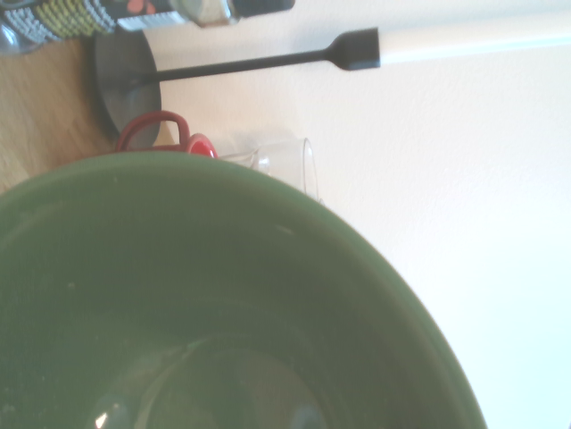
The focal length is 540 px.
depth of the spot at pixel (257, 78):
52.8cm
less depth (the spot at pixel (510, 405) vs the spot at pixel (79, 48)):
The spot at pixel (79, 48)
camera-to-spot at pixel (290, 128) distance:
54.9cm
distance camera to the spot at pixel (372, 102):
53.6cm
